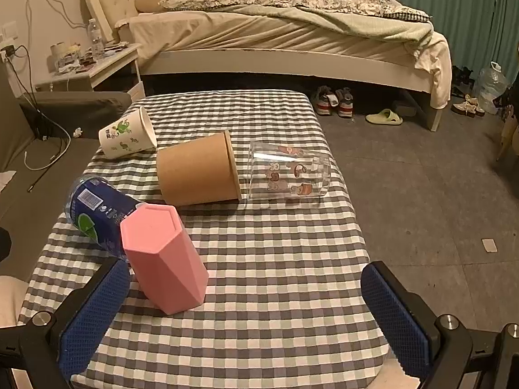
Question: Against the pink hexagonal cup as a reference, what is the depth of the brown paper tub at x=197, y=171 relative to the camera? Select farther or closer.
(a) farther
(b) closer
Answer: (a) farther

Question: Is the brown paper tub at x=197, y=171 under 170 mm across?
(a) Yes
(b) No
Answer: (a) Yes

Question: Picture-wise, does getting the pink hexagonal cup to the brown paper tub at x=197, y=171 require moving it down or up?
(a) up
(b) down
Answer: (a) up

